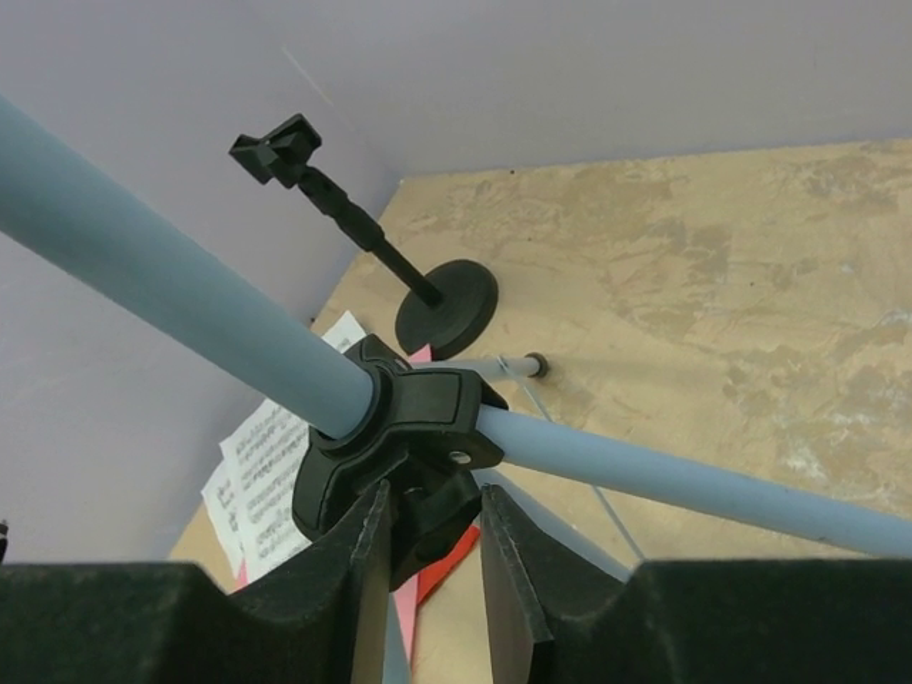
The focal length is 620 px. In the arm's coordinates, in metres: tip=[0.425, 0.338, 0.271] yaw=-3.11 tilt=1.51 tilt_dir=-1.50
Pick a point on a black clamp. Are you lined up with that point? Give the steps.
Black clamp: at (401, 413)
Going straight down, the gripper lands at: (436, 502)
Error right in the image ≈ 0.000 m
Error up in the image ≈ 0.018 m
Image right, in the arm's axes = (cos(yaw), sin(yaw)) = (cos(-3.11), sin(-3.11)) = (-1.000, -0.032)
Image up, in the arm's axes = (-sin(yaw), cos(yaw)) = (0.032, -1.000)
Move = error right × image right + error up × image up = 0.000 × (-1.000, -0.032) + 0.018 × (0.032, -1.000) = (0.001, -0.018) m
New position = tip + move = (0.425, 0.338) + (0.001, -0.018) = (0.426, 0.320) m
Distance to move = √(0.001² + (-0.018)²) = 0.018 m
Lined up (within 0.02 m)? 0.018 < 0.02, so yes
